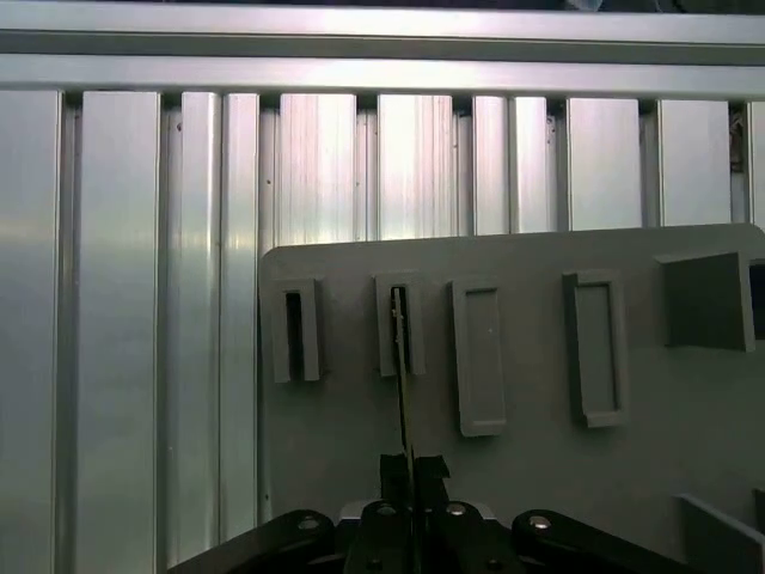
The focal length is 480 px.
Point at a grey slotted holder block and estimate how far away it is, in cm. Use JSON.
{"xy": [695, 427], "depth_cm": 18.8}
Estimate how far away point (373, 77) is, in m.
0.195
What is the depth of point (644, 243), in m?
0.189
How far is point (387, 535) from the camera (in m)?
0.102
